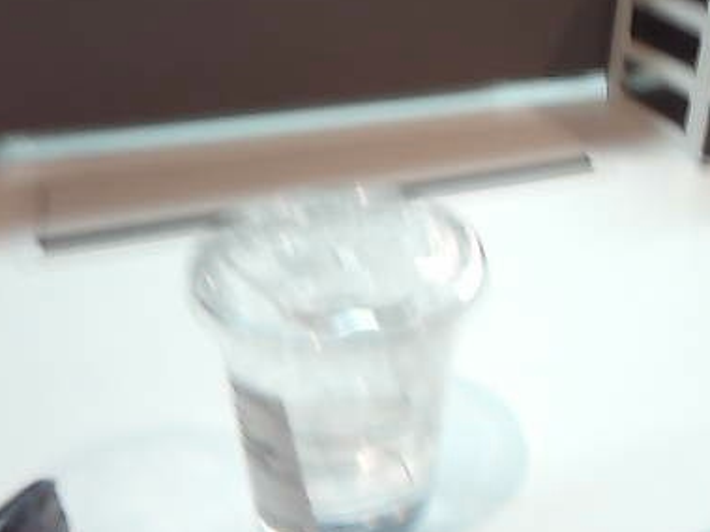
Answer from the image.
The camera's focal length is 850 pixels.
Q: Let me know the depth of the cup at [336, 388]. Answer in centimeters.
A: Approximately 25.3 cm.
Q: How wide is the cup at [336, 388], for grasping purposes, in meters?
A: Approximately 0.073 m.
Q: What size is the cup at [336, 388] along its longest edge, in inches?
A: Approximately 4.9 in.
